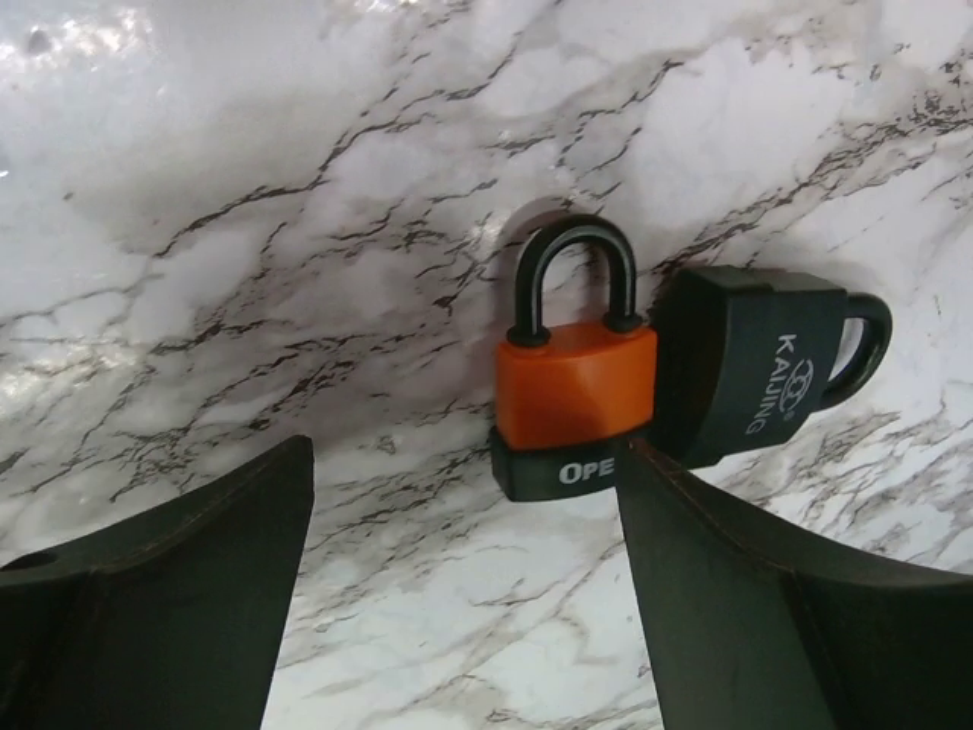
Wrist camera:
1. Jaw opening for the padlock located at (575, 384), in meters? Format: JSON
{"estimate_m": 0.042}
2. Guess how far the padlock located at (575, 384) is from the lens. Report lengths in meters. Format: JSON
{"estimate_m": 0.147}
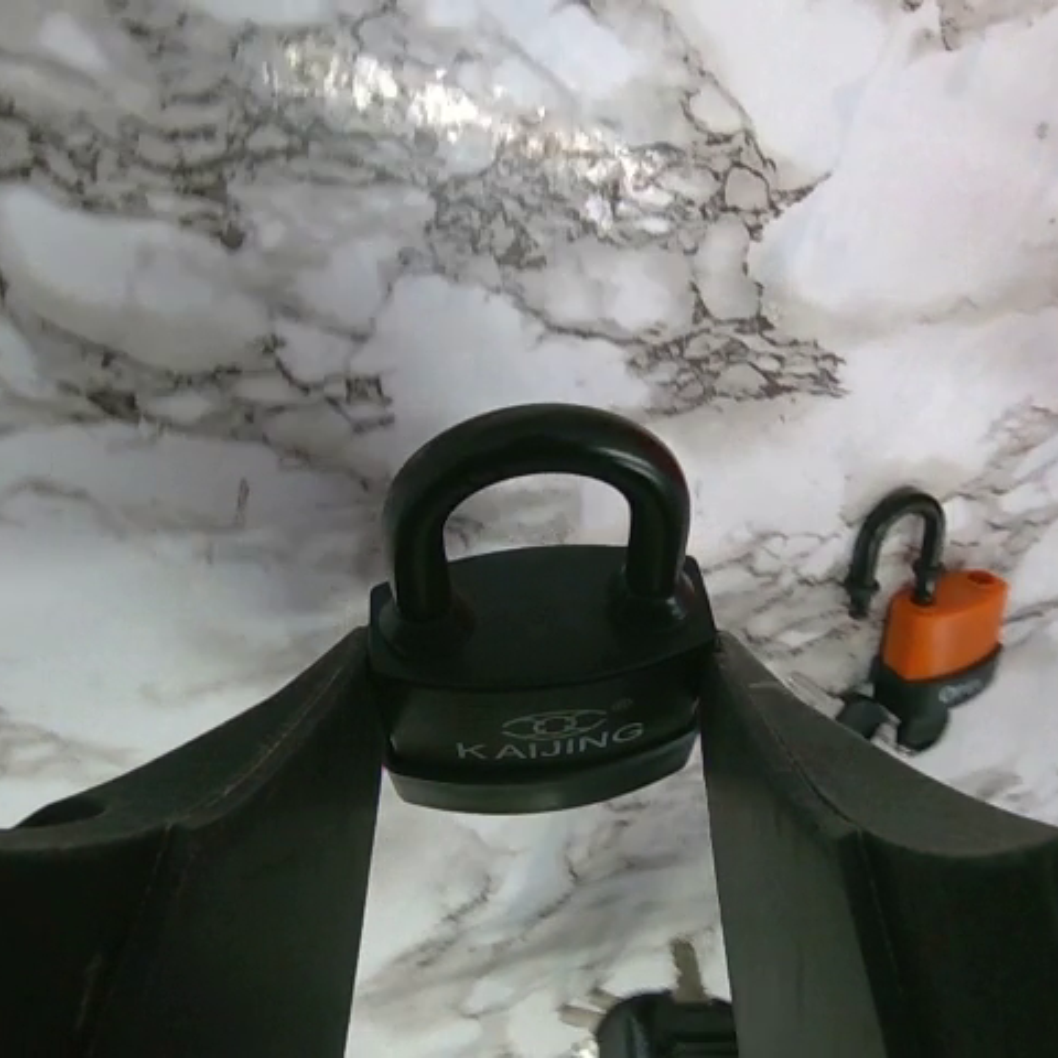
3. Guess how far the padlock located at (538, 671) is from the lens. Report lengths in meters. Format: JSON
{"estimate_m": 0.126}
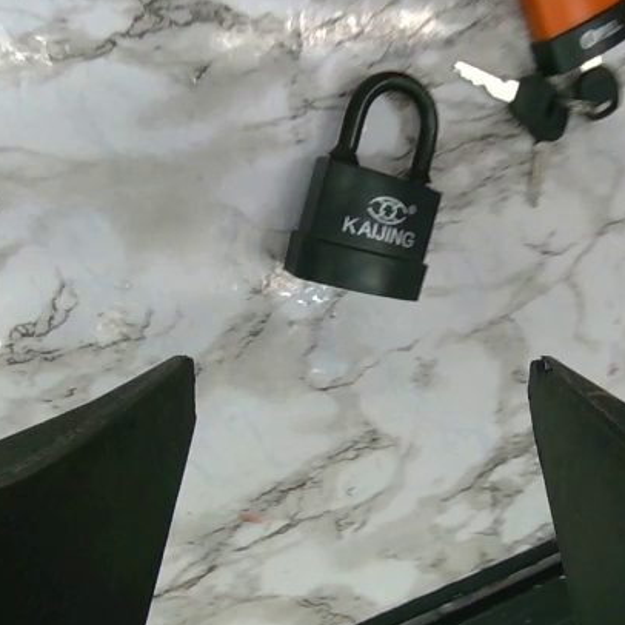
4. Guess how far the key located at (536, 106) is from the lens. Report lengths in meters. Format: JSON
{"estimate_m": 0.271}
